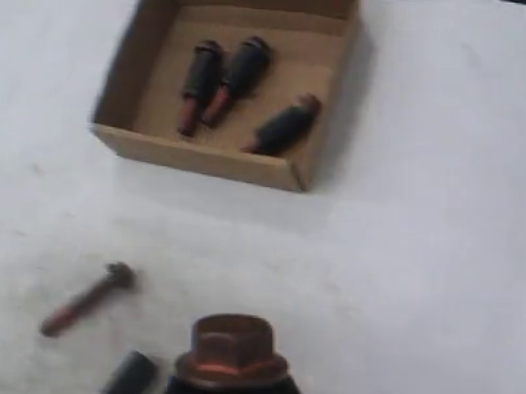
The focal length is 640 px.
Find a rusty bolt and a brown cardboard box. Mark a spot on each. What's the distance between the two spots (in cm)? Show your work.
Rusty bolt: pixel (232, 355), depth ≈ 10.6 cm
Brown cardboard box: pixel (298, 5), depth ≈ 47.2 cm
Gap in the image plane ≈ 19.8 cm
Depth gap = 47.2 − 10.6 = 36.6 cm
Distance = √(gap in the image plane² + depth gap²) = √(19.8² + 36.6²) = 41.6 cm
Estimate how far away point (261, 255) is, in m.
0.416
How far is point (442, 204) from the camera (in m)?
0.395
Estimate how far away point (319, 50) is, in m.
0.463
